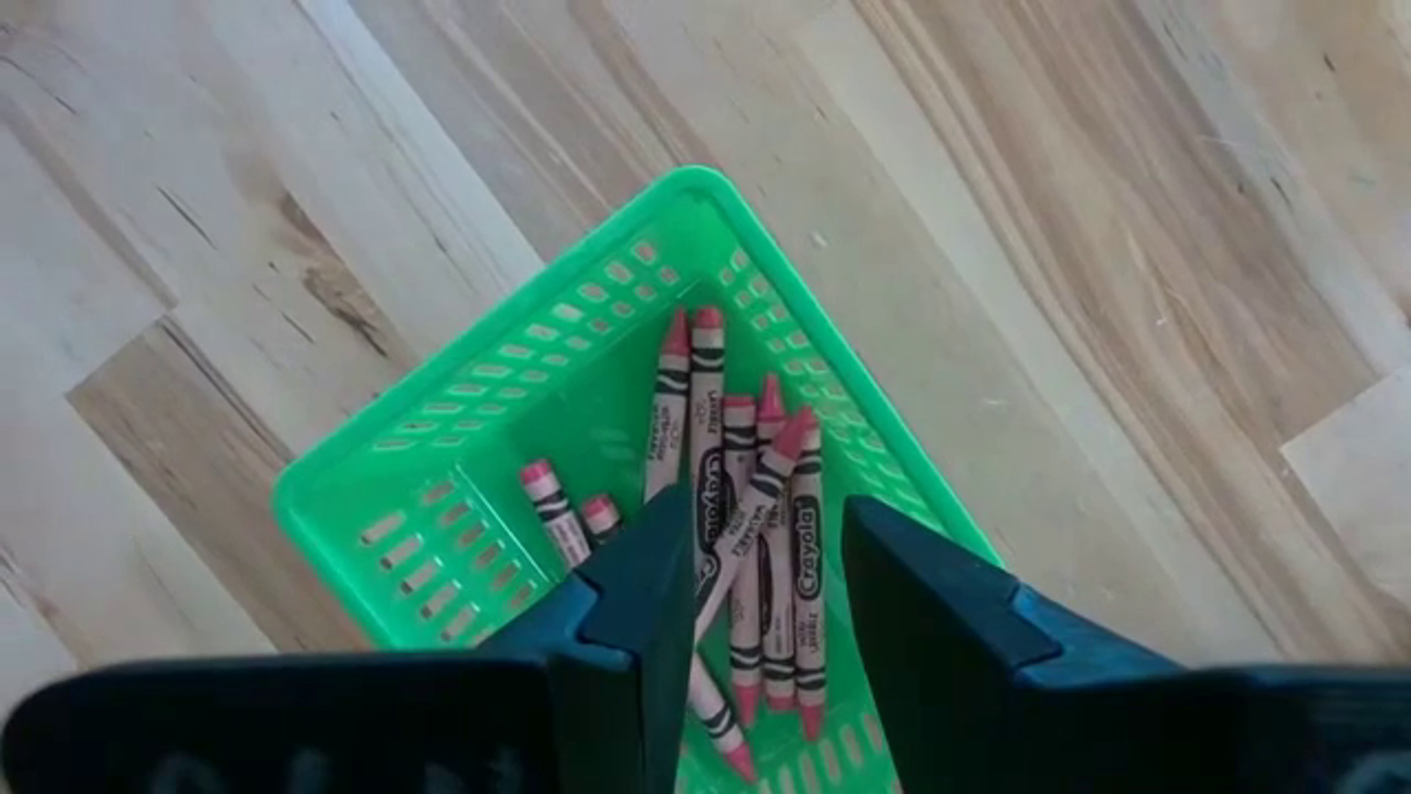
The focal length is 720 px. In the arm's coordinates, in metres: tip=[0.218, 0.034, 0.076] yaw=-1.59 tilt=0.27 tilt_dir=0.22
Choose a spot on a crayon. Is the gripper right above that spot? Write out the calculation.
Crayon: at (805, 486)
Spot straight below the gripper: (780, 441)
Gap right in the image ≈ 0.007 m
Gap up in the image ≈ -0.013 m
Image right, in the arm's axes = (cos(yaw), sin(yaw)) = (cos(-1.59), sin(-1.59)) = (-0.019, -1.000)
Image up, in the arm's axes = (-sin(yaw), cos(yaw)) = (1.000, -0.019)
Move = gap right × image right + gap up × image up = 0.007 × (-0.019, -1.000) + (-0.013) × (1.000, -0.019) = (-0.013, -0.007) m
Target = tip + move = (0.218, 0.034) + (-0.013, -0.007) = (0.205, 0.027) m
Distance to move = √((-0.013)² + (-0.007)²) = 0.015 m
Lined up (within 0.02 m)? 0.015 < 0.02, so yes
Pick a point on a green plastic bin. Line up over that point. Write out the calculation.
Green plastic bin: at (404, 510)
Spot straight below the gripper: (780, 441)
Gap right in the image ≈ -0.090 m
Gap up in the image ≈ -0.015 m
Image right, in the arm's axes = (cos(yaw), sin(yaw)) = (cos(-1.59), sin(-1.59)) = (-0.019, -1.000)
Image up, in the arm's axes = (-sin(yaw), cos(yaw)) = (1.000, -0.019)
Move = gap right × image right + gap up × image up = -0.090 × (-0.019, -1.000) + (-0.015) × (1.000, -0.019) = (-0.013, 0.090) m
Target = tip + move = (0.218, 0.034) + (-0.013, 0.090) = (0.205, 0.124) m
Distance to move = √((-0.013)² + 0.090²) = 0.091 m
Lined up to begin with (within 0.02 m)? 0.091 ≥ 0.02, so no
